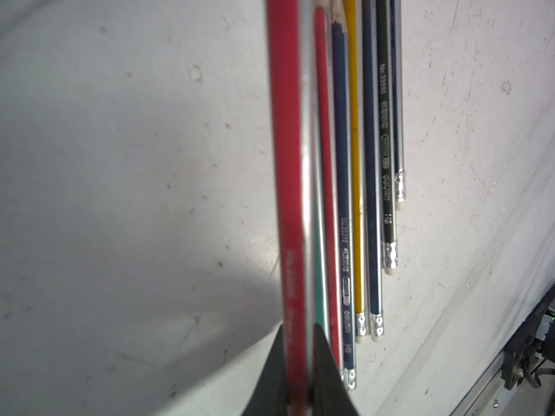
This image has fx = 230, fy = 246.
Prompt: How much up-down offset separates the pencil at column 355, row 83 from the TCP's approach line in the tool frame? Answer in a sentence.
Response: The end-effector-frame vertical offset from the gripper line to the pencil at column 355, row 83 comes out to 3.4 inches up.

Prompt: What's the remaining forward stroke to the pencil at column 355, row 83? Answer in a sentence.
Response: The fingertips would draw level with the pencil at column 355, row 83 after a forward move of 1.8 inches.

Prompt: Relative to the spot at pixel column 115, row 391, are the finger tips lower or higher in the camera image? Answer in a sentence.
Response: The finger tips are higher in the camera image.

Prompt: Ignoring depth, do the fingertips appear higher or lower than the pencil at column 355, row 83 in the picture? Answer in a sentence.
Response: In the picture, the fingertips appear lower than the pencil at column 355, row 83.

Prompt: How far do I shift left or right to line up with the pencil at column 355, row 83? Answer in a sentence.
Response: The side offset from the fingertips to the pencil at column 355, row 83 works out to 0.8 inches to the right.

